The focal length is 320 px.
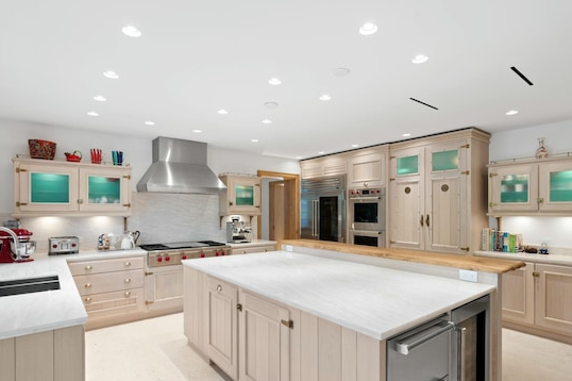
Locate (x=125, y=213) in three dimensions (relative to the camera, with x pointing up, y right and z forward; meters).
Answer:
(-0.31, -2.12, 4.20)

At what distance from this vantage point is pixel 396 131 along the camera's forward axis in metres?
4.26

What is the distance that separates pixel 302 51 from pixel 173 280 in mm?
3392

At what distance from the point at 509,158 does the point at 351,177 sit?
2.23 meters

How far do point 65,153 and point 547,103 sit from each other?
5.42 meters

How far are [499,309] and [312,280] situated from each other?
4.09 ft

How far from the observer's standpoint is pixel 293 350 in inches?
69.9

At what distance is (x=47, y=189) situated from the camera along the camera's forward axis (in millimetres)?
3738

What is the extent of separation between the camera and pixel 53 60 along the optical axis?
224 cm

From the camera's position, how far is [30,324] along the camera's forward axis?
150 centimetres

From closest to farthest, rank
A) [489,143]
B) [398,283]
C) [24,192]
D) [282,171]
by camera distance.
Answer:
[398,283] → [24,192] → [489,143] → [282,171]

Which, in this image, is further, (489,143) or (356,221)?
(356,221)

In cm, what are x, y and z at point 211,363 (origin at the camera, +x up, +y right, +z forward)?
(-157, -68, 281)

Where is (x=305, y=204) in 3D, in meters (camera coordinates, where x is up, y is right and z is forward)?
(-0.29, 0.39, 6.23)

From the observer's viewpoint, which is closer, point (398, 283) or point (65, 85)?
point (398, 283)

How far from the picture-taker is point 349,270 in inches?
102

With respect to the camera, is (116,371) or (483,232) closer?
(116,371)

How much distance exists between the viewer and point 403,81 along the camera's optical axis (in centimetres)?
262

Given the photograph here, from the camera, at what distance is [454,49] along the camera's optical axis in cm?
210

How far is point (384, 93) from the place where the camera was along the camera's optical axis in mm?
2870

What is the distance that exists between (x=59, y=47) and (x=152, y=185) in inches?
93.7

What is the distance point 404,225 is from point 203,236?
3.14 m

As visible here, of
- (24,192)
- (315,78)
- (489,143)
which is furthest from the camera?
(489,143)
